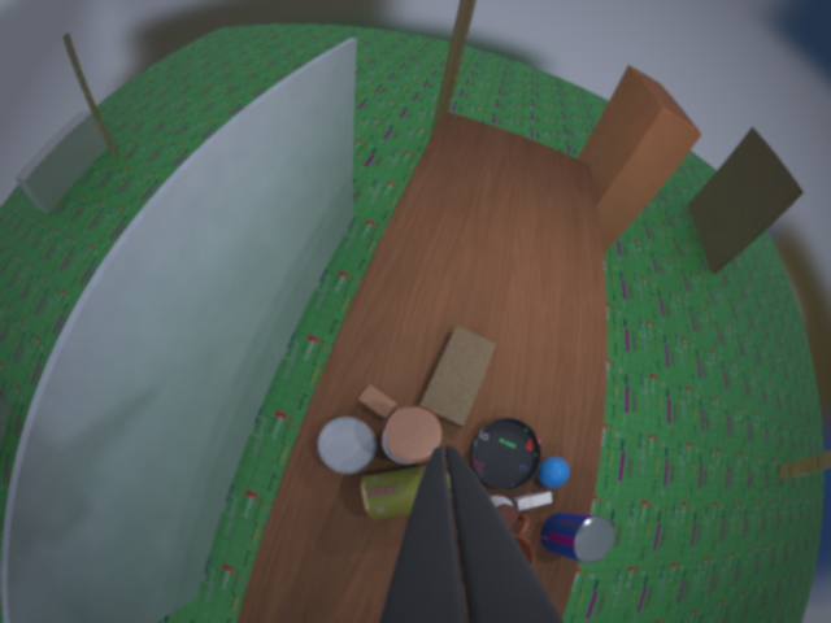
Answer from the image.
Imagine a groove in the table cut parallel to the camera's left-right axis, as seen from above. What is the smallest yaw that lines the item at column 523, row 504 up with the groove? 5°
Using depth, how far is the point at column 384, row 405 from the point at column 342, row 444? 9.4 centimetres
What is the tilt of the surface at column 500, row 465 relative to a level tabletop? 0°
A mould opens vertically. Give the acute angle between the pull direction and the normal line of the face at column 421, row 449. 1°
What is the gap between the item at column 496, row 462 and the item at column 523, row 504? 1.7 centimetres
